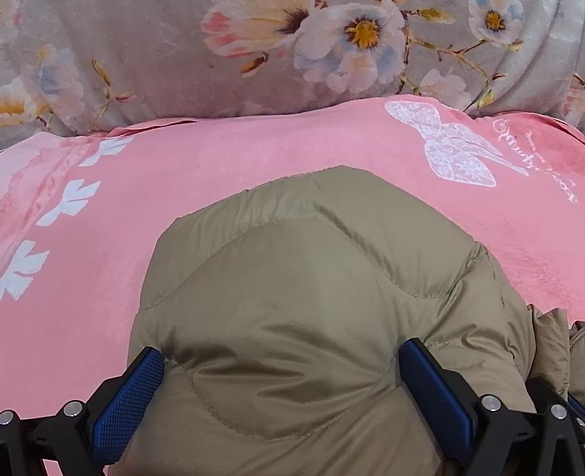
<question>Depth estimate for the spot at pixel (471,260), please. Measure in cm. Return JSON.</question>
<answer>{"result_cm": 12.8}</answer>
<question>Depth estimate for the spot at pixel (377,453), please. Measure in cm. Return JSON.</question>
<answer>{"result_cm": 6.9}</answer>
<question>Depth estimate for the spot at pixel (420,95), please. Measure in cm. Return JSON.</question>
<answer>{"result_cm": 51.0}</answer>
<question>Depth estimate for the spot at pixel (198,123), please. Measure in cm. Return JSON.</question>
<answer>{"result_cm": 48.4}</answer>
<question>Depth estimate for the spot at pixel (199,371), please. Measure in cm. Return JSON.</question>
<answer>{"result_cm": 9.1}</answer>
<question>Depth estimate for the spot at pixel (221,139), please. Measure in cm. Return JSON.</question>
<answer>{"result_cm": 40.4}</answer>
